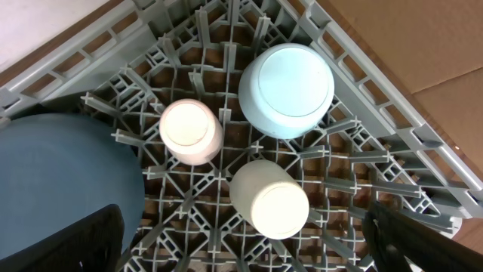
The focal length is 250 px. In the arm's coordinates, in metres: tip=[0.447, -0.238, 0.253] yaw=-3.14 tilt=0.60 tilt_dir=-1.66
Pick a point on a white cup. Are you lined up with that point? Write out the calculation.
White cup: pixel (269, 199)
Where the gripper would land, going straight down: (228, 191)
Gap right in the picture ≈ 0.035 m
Gap up in the picture ≈ -0.002 m
Picture right, in the arm's axes = (cos(yaw), sin(yaw)) = (cos(-3.14), sin(-3.14)) = (-1.000, -0.002)
Picture up, in the arm's axes = (-sin(yaw), cos(yaw)) = (0.002, -1.000)
Move = gap right × picture right + gap up × picture up = 0.035 × (-1.000, -0.002) + (-0.002) × (0.002, -1.000) = (-0.035, 0.002) m
New position = tip + move = (0.447, -0.238) + (-0.035, 0.002) = (0.412, -0.236) m
Length of the move = √((-0.035)² + 0.002²) = 0.035 m
Lined up (within 0.02 m)? 0.035 ≥ 0.02, so no
